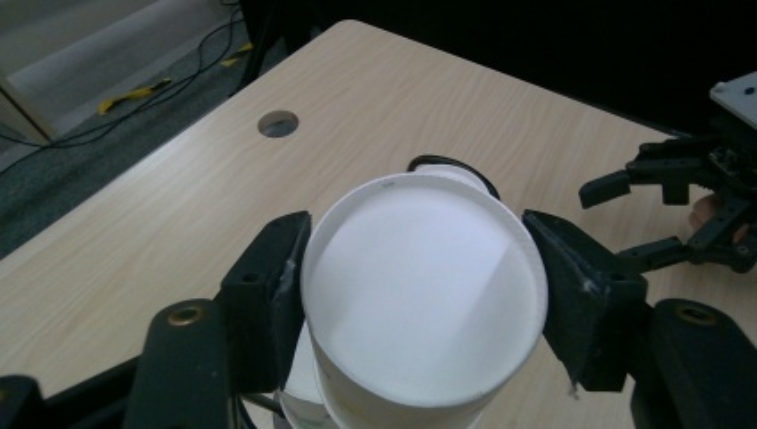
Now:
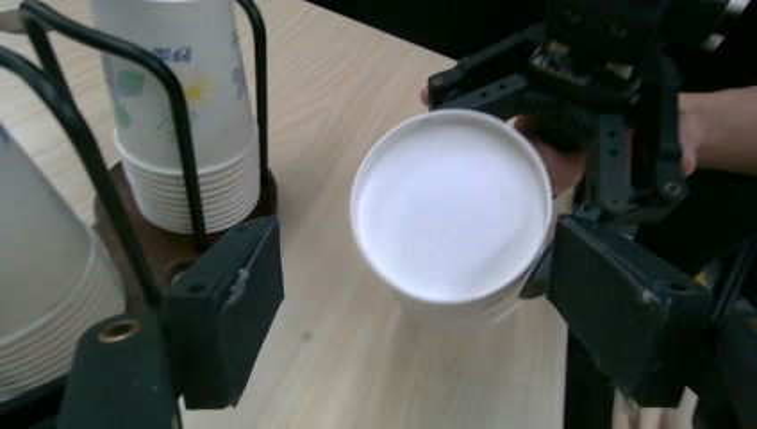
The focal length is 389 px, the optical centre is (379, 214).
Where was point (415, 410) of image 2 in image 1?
out of view
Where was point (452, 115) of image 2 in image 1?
moved
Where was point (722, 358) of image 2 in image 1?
on the gripper
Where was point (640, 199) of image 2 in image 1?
moved
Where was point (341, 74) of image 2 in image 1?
[518, 150]
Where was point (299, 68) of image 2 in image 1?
[479, 148]
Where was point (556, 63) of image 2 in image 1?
moved
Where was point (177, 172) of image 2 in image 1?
hidden
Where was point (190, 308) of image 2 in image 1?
on the gripper
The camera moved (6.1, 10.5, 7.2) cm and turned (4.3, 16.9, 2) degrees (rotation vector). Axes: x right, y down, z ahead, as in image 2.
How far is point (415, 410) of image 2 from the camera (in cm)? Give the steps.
Match in image 1: out of view, so can't triangulate
Estimated depth ≈ 20.5 cm
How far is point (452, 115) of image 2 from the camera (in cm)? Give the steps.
Match in image 1: it moved, so can't triangulate
Estimated depth ≈ 10.7 cm
